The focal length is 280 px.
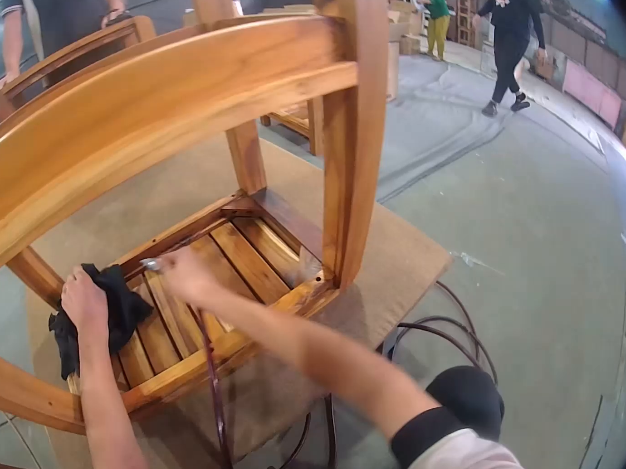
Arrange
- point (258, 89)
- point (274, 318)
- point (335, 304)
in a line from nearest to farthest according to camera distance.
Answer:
point (258, 89)
point (274, 318)
point (335, 304)

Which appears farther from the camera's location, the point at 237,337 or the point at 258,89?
the point at 237,337

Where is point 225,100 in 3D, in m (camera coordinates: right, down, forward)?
(-0.046, -0.076, 0.138)

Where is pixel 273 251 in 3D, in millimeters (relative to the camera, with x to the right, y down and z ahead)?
(-70, 29, 489)

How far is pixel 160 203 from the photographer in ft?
2.02

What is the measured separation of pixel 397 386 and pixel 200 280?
27.1 cm

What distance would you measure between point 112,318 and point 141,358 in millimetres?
84

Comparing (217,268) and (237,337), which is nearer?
(237,337)

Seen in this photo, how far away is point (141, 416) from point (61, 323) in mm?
214

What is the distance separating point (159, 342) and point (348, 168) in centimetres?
37.4

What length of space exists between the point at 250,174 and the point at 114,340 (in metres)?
0.39

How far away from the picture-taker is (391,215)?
57.2cm

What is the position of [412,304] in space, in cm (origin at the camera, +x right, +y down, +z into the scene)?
(17.1, 11.4, 43.8)

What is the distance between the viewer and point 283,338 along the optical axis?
0.959ft

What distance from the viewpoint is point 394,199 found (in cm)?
113.9

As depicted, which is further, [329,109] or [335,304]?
[335,304]

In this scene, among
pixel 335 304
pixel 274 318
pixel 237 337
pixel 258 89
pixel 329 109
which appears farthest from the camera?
pixel 335 304

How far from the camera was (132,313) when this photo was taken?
367 millimetres

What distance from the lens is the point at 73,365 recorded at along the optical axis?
0.27m

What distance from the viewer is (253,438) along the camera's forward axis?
29.1cm

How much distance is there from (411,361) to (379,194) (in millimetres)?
667

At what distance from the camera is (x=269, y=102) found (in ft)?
0.51

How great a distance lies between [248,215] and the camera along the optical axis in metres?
0.54
